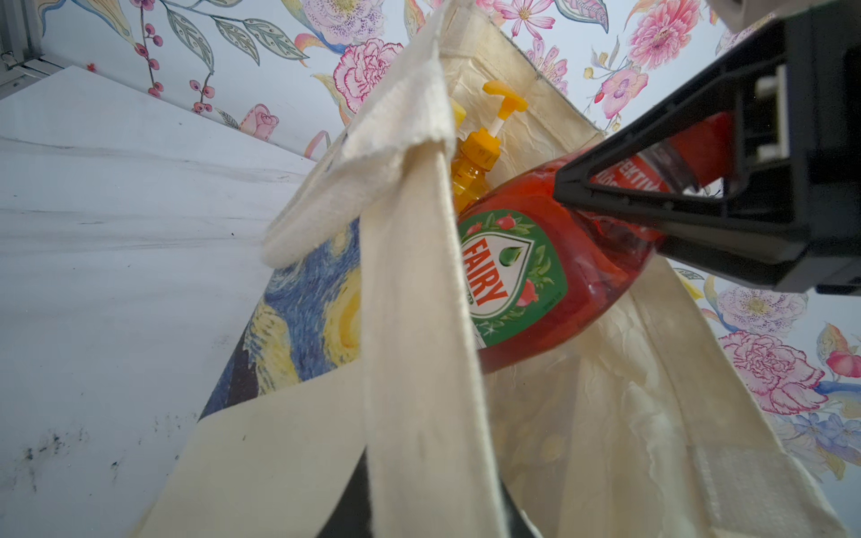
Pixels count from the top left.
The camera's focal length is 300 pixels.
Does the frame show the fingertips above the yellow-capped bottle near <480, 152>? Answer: No.
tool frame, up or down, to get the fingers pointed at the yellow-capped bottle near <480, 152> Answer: Shift up.
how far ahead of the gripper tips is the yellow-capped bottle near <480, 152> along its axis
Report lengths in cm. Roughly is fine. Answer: The yellow-capped bottle near <480, 152> is 22 centimetres ahead.
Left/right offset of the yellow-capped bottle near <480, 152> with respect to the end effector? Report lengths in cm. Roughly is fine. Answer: About 5 centimetres to the right.
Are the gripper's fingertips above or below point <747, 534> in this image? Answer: In the image, the gripper's fingertips are above point <747, 534>.
